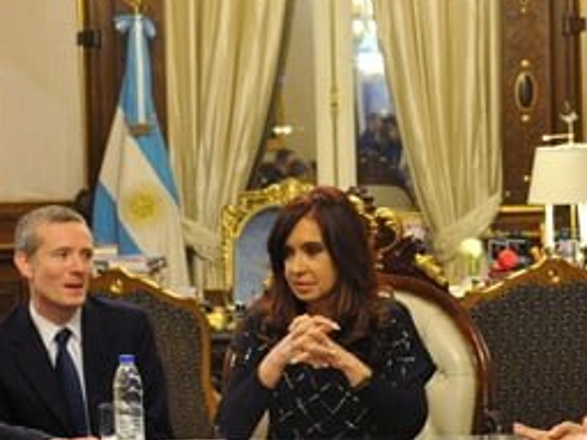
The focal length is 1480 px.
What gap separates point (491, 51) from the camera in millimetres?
8080

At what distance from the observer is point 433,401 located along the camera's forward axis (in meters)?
4.20

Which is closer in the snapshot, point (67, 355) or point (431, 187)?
point (67, 355)

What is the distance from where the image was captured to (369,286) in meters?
3.98

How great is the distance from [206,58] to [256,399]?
457 cm

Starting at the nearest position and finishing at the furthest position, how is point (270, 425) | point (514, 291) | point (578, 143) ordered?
1. point (270, 425)
2. point (514, 291)
3. point (578, 143)

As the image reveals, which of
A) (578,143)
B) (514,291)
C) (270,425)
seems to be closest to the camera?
(270,425)

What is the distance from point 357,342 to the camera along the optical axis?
12.8 ft

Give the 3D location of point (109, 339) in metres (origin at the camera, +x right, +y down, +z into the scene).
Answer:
(-0.51, 0.33, 4.09)

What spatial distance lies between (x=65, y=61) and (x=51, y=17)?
248mm

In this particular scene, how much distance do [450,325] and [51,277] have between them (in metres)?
1.15

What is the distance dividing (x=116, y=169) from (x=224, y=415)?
4265mm

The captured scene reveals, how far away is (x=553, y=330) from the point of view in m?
5.23

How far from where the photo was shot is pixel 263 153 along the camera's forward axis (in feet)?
27.0

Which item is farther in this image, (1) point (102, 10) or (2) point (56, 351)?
(1) point (102, 10)

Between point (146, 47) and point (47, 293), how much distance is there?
13.8 ft

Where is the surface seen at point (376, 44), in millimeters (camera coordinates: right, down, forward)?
(458, -966, 8198)

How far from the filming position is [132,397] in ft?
11.7

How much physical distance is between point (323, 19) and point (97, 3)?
4.06ft

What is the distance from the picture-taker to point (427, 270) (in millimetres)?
4515

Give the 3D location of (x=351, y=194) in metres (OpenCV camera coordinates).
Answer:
(0.18, -0.08, 4.72)

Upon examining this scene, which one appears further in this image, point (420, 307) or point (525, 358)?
point (525, 358)

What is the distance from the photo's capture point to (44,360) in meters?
3.97
